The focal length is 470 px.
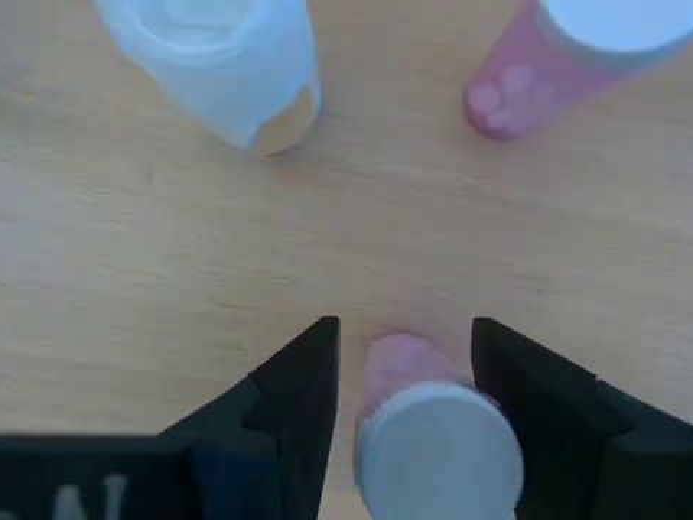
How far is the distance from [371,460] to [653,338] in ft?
0.359

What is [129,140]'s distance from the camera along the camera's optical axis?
0.131 m

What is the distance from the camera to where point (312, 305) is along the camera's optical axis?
0.132 meters

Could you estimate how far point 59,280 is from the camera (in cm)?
13.3

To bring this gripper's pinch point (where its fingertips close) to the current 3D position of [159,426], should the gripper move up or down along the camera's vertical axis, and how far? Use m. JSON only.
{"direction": "down", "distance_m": 0.030}

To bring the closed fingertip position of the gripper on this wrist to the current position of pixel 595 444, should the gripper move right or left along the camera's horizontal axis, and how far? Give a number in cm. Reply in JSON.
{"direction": "right", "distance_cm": 1.8}

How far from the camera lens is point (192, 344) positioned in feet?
0.437

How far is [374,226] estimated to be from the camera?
0.131 meters

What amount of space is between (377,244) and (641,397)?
9.0 cm

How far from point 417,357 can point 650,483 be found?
0.056m

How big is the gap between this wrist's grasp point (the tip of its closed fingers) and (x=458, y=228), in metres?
0.039

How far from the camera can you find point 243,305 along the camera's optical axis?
13.3cm

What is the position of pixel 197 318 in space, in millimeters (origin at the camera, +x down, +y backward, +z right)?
(16, -133, -42)

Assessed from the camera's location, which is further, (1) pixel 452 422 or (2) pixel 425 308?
(2) pixel 425 308

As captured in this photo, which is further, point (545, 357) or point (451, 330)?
point (451, 330)

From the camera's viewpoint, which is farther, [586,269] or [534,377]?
[586,269]

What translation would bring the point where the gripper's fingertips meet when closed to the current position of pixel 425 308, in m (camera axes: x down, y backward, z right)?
(-0.004, -0.023, 0.008)

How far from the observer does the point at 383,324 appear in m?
0.132

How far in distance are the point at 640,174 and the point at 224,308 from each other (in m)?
0.125

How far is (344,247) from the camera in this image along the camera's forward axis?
13.2 centimetres

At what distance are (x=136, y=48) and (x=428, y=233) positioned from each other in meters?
0.084

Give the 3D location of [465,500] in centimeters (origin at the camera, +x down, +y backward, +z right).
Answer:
(3.4, -6.5, 1.7)

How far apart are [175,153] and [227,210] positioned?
2.1cm

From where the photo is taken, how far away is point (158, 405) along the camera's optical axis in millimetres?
134

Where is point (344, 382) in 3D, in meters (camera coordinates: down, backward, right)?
(0.035, -0.133, -0.001)
